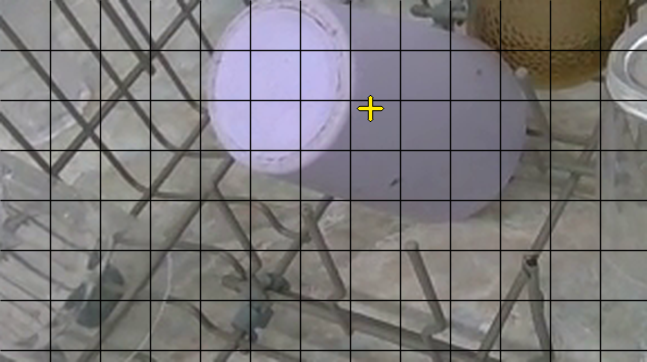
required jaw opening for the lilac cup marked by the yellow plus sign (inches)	2.7
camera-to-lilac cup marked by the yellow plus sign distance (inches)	11.5
